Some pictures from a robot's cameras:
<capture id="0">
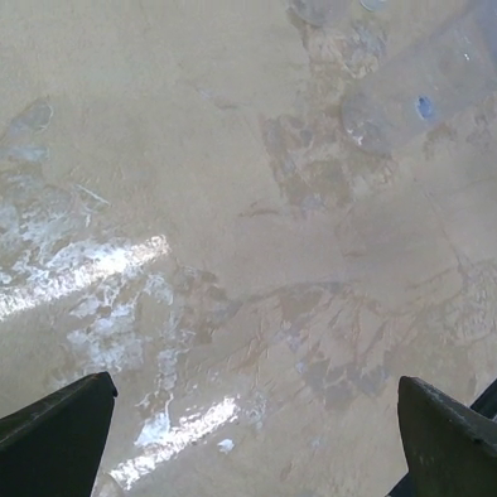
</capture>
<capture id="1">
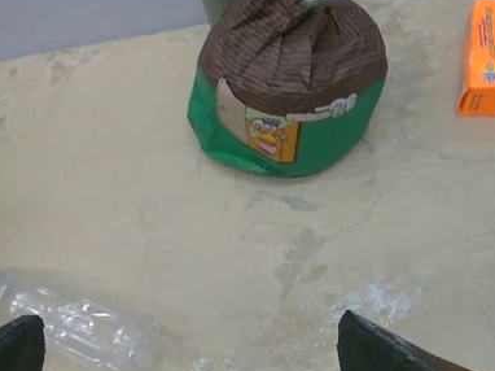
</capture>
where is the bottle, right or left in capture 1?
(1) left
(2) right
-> (1)
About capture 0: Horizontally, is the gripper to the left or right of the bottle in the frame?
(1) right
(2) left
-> (2)
